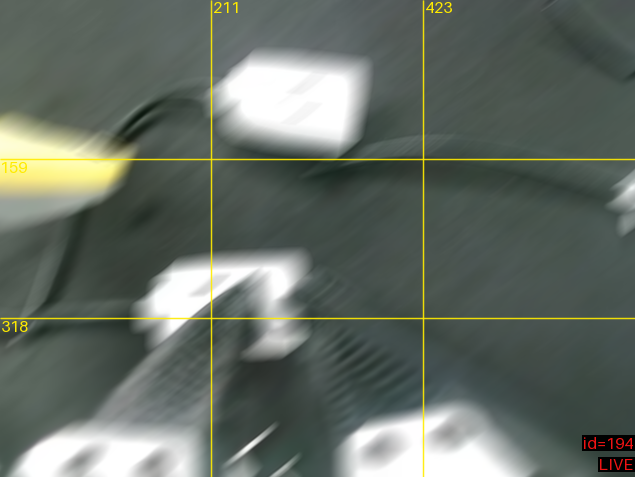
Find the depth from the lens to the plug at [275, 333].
Close to 12.8 cm.
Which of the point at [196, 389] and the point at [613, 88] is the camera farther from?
The point at [613, 88], it's more distant.
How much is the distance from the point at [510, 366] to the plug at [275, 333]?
roughly 9.6 cm
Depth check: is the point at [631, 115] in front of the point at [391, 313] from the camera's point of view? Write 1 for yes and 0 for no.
0
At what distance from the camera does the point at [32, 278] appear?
Somewhere near 17.0 cm.
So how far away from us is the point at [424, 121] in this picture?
The depth is 19.4 cm.
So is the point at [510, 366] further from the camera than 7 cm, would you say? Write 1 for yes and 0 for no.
1
